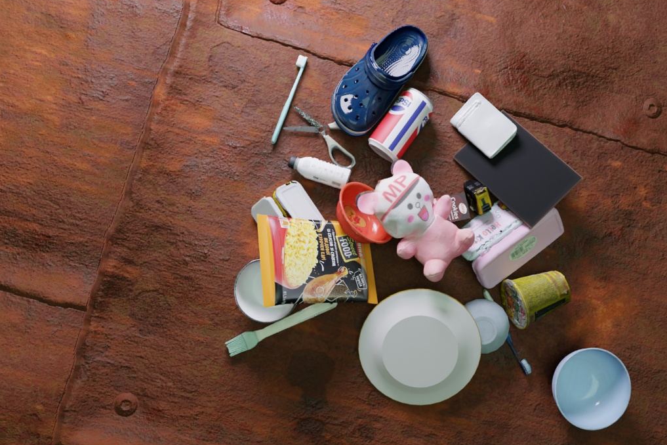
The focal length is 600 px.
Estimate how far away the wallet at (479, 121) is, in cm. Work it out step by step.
Edge pixels: (462, 106), (506, 145)
Real span across the line of sight ≈ 11.5 cm
Span in pixels = sqrt((506 - 462)^2 + (145 - 106)^2) = 59 px
Distance = focal length * real span / span in pixels = 600 * 11.5 / 59 = 116.9 cm
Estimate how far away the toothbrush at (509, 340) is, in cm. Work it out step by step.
Edge pixels: (483, 290), (530, 374)
Real span across the line of sight ≈ 18.8 cm
Span in pixels = sqrt((530 - 483)^2 + (374 - 290)^2) = 96 px
Distance = focal length * real span / span in pixels = 600 * 18.8 / 96 = 117.5 cm
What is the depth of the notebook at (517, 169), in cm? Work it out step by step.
Edge pixels: (469, 142), (547, 212)
Real span across the line of sight ≈ 20.3 cm
Span in pixels = sqrt((547 - 469)^2 + (212 - 142)^2) = 105 px
Distance = focal length * real span / span in pixels = 600 * 20.3 / 105 = 116.0 cm
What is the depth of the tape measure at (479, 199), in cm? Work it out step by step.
Edge pixels: (472, 179), (483, 214)
Real span across the line of sight ≈ 7.0 cm
Span in pixels = sqrt((483 - 472)^2 + (214 - 179)^2) = 37 px
Distance = focal length * real span / span in pixels = 600 * 7.0 / 37 = 113.5 cm
